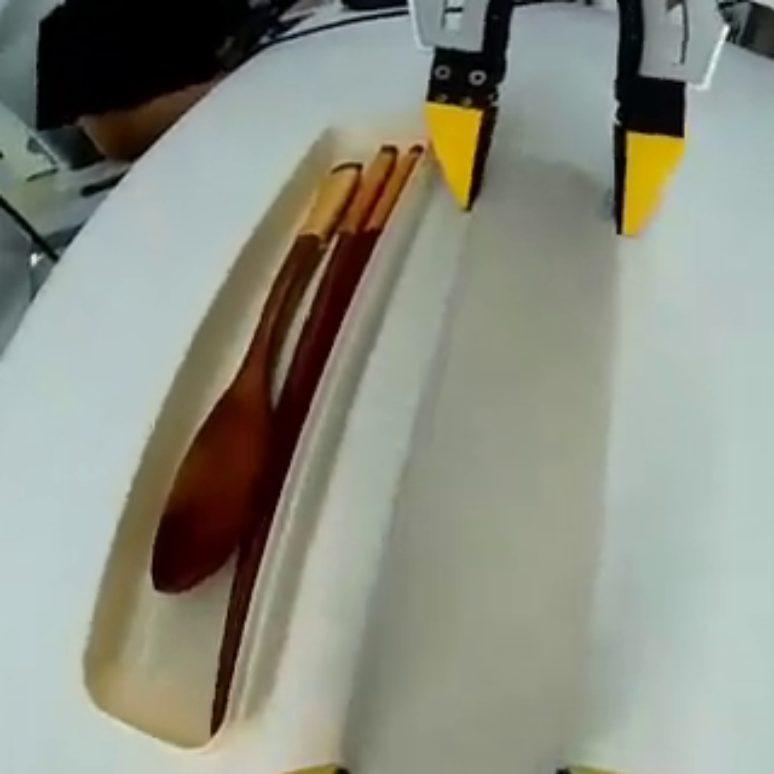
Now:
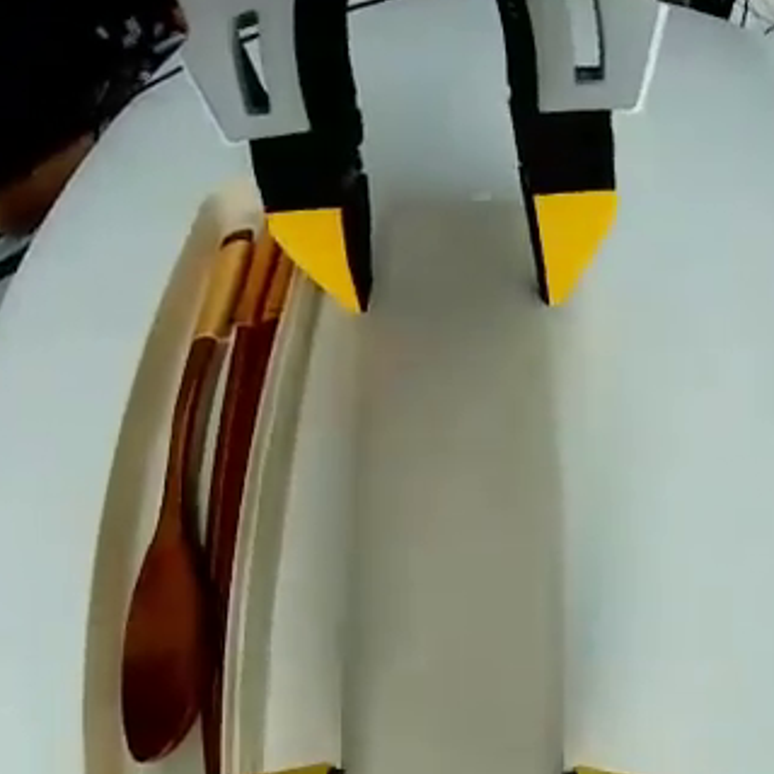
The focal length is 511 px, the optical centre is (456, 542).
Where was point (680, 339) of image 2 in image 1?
[730, 311]
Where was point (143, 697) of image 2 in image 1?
[182, 529]
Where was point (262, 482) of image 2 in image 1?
[343, 357]
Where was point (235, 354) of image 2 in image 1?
[335, 255]
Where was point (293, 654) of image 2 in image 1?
[340, 512]
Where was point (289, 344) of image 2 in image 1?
[387, 253]
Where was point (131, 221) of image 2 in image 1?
[246, 145]
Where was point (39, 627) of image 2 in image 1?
[85, 471]
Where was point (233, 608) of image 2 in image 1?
[292, 459]
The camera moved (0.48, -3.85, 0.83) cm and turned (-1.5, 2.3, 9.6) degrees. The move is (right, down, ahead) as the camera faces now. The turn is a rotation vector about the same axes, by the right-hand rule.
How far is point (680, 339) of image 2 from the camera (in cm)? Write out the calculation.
Match in image 1: (730, 311)
Lens distortion: too large to triangulate
Depth: about 15.2 cm
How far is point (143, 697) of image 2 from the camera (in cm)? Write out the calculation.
Match in image 1: (182, 529)
Lens distortion: too large to triangulate
Depth: about 12.6 cm
